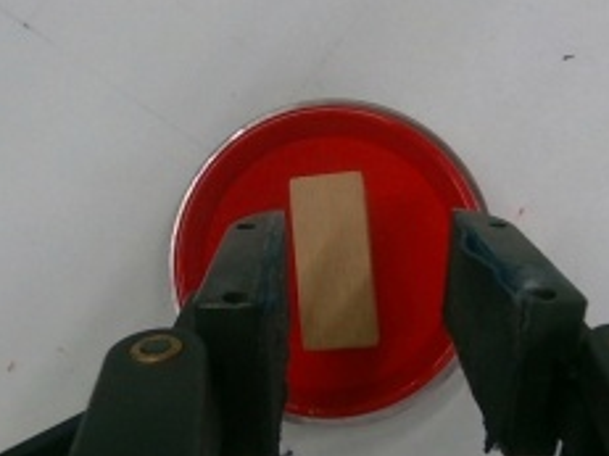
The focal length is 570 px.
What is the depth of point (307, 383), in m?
0.139
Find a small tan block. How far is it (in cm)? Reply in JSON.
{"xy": [333, 259], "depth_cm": 10.6}
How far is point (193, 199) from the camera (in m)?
0.140
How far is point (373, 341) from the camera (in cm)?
10.5
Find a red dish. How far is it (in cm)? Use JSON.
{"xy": [214, 201], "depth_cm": 14.1}
